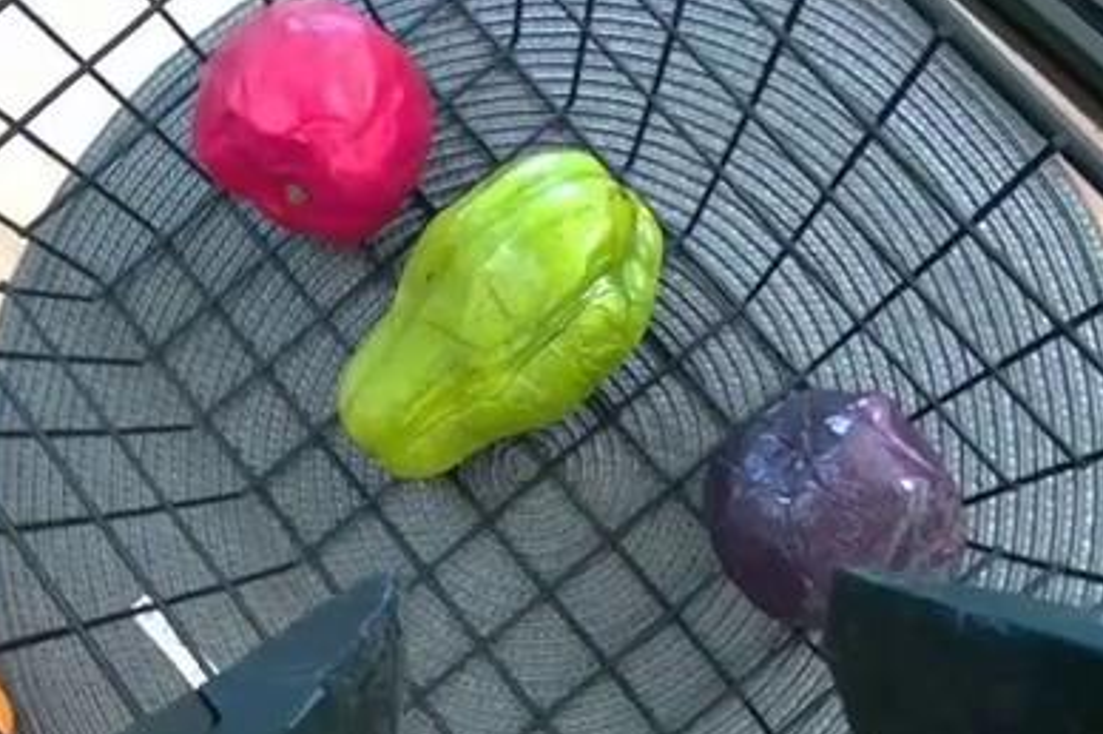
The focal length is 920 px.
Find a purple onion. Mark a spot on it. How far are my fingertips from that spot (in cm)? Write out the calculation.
Where the fingertips would meet: at (622, 606), depth ≈ 10.9 cm
Purple onion: at (834, 504), depth ≈ 22.7 cm
Forward = object depth − fingertip depth = 22.7 − 10.9 = 11.8 cm
Right of the fingertips ≈ 6.3 cm
Down from the fingertips ≈ -0.5 cm
Straight-line distance = √(forward² + right² + down²) = √(11.8² + 6.3² + (-0.5)²) = 13.4 cm
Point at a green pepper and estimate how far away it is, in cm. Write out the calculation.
Position in the image: (504, 305)
Edge pixels: (368, 452), (631, 188)
Apparent span = √((631 − 368)² + (452 − 188)²) = 373 px
Actual span ≈ 10.2 cm
Depth = focal length × actual span ÷ apparent span = 920 × 10.2 ÷ 373 = 25.2 cm
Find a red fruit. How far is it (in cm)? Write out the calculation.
Position in the image: (314, 109)
Edge pixels: (215, 52), (420, 180)
Apparent span = √((420 − 215)² + (180 − 52)²) = 242 px
Actual span ≈ 6.5 cm
Depth = focal length × actual span ÷ apparent span = 920 × 6.5 ÷ 242 = 24.7 cm
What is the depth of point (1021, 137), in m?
0.291
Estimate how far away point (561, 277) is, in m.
0.234
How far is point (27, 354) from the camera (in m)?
0.308
